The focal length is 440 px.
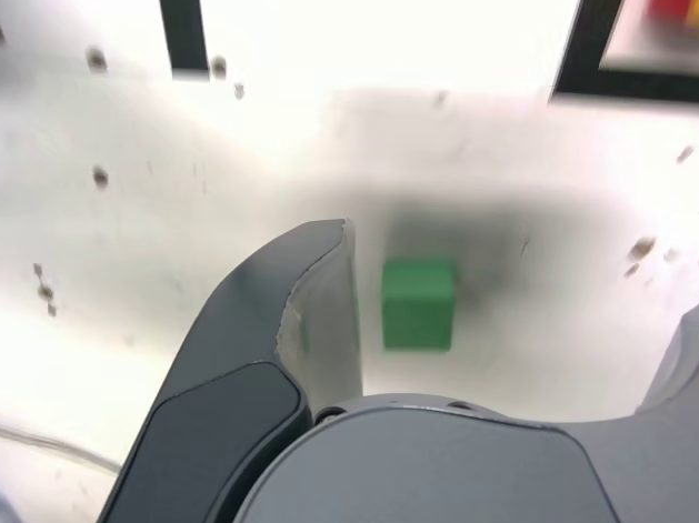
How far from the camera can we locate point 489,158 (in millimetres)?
227

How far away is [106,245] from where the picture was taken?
284mm

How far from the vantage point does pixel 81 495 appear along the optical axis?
18.88 inches

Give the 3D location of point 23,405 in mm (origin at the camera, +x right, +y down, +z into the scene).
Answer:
(-300, 133, 393)

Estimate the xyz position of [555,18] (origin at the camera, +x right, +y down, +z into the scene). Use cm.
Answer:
(9.1, -10.7, 19.0)

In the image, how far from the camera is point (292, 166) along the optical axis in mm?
241

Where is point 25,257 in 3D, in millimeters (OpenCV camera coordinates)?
(-224, -3, 296)

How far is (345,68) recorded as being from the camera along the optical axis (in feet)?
0.69

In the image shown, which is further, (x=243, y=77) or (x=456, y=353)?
(x=456, y=353)

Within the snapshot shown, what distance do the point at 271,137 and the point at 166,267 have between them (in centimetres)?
12.1

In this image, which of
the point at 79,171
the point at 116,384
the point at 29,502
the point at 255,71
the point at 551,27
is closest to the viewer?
the point at 551,27

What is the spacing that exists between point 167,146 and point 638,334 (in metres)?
0.31

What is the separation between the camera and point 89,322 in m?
0.32

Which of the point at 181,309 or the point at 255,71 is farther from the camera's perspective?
the point at 181,309

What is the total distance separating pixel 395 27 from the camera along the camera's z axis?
0.651 feet

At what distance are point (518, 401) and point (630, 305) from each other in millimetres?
108

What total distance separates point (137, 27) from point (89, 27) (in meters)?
0.03

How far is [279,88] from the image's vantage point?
21.8 cm

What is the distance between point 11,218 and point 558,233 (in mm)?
341

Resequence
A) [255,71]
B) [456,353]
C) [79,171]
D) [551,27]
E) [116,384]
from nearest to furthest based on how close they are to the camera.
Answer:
1. [551,27]
2. [255,71]
3. [79,171]
4. [456,353]
5. [116,384]

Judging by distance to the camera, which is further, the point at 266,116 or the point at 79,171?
the point at 79,171

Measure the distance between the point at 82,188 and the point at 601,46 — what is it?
11.37 inches

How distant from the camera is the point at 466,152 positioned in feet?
0.74
